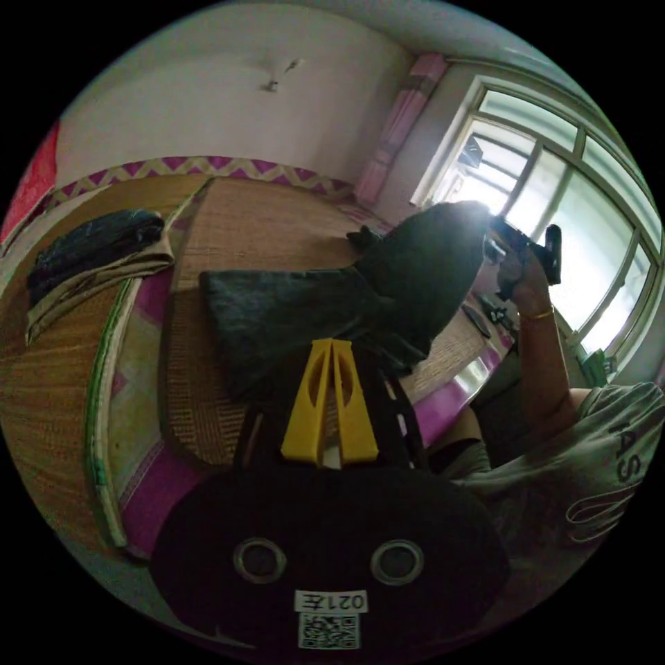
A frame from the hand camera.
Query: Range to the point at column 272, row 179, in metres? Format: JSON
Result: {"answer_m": 1.25}
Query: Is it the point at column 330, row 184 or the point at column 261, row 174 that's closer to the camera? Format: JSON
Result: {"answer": "point at column 261, row 174"}
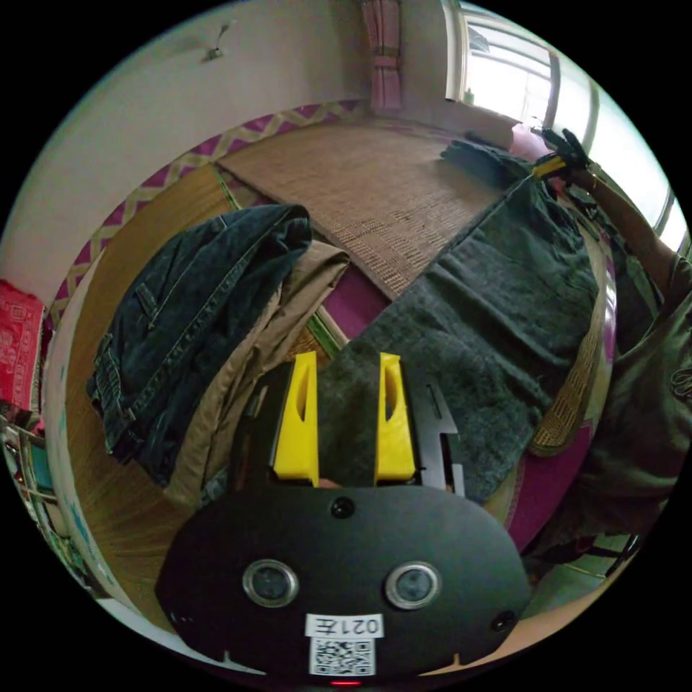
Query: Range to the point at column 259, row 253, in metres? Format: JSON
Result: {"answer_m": 0.23}
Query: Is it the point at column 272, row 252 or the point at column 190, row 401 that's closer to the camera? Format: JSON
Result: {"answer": "point at column 190, row 401"}
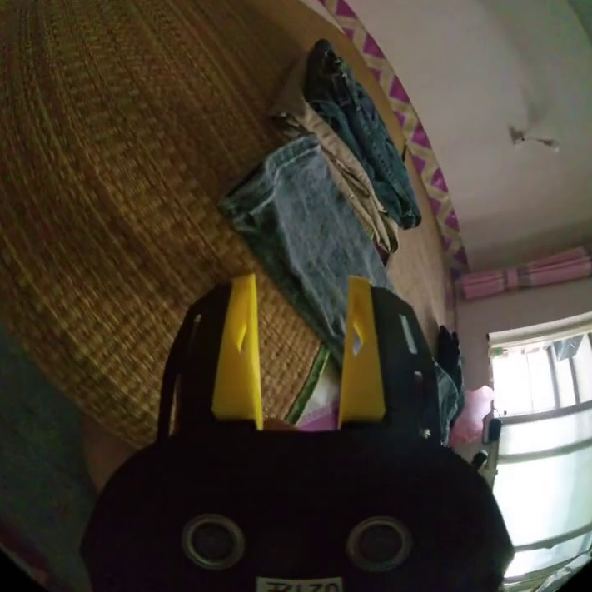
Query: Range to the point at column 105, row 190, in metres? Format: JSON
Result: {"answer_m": 0.12}
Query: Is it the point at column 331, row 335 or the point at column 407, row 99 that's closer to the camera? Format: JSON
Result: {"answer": "point at column 331, row 335"}
